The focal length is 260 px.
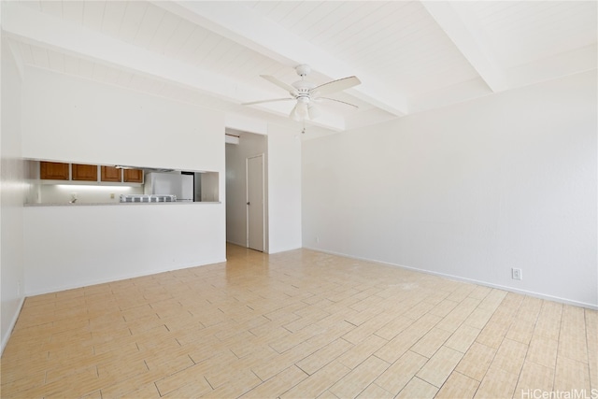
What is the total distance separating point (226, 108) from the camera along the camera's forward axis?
4.66 meters

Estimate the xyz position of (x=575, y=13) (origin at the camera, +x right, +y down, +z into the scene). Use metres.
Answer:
(2.45, -1.65, 2.35)

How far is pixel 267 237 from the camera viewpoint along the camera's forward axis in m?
5.68

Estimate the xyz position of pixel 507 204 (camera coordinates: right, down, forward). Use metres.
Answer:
(2.65, 0.06, 3.36)

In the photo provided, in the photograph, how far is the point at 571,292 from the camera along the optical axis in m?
2.94

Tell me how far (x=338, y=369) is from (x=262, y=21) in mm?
2888

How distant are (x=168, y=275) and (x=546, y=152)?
525 cm

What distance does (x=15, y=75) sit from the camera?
2734 millimetres

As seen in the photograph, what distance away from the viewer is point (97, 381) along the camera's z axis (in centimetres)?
176

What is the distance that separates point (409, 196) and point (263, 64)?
2992 mm

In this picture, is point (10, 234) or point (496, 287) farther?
point (496, 287)

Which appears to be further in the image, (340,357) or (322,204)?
(322,204)

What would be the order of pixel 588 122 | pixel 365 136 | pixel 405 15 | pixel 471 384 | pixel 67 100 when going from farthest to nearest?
1. pixel 365 136
2. pixel 67 100
3. pixel 588 122
4. pixel 405 15
5. pixel 471 384

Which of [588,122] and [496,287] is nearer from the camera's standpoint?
[588,122]

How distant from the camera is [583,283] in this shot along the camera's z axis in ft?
9.41

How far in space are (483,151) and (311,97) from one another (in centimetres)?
247

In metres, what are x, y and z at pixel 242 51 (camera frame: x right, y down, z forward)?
(-0.62, -1.61, 2.89)

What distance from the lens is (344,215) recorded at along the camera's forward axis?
5391 millimetres

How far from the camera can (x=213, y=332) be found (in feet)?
7.83

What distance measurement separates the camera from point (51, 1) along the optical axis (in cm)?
218

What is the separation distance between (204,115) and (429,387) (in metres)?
4.64

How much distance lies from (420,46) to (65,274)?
16.5 feet

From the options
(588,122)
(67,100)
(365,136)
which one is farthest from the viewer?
(365,136)
